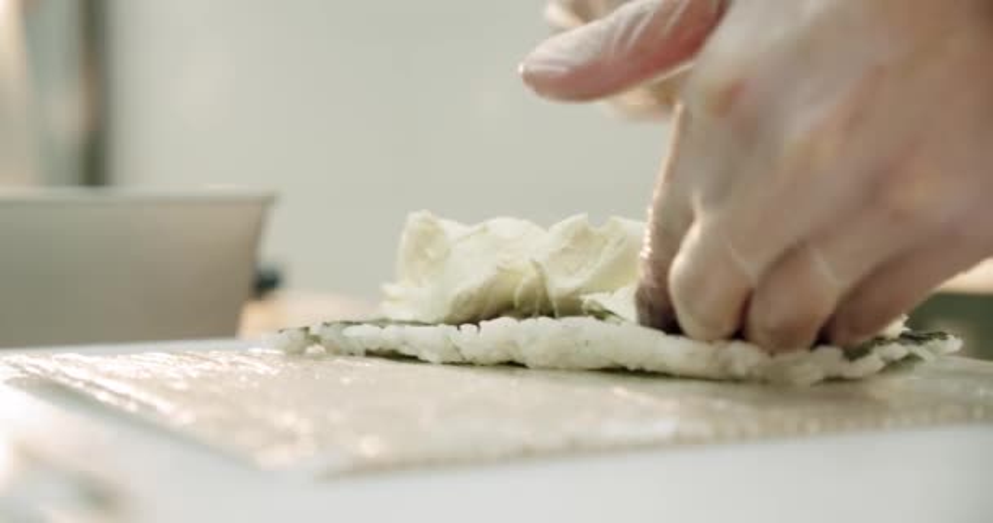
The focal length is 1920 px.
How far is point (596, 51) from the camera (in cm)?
49.7
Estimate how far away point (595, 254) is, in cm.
57.5
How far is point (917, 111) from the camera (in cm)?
46.4
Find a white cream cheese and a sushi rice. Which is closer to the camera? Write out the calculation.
White cream cheese: pixel (512, 270), depth: about 56.2 cm
Sushi rice: pixel (608, 350), depth: about 50.3 cm
Comparison: 50.3 < 56.2
Closer: sushi rice
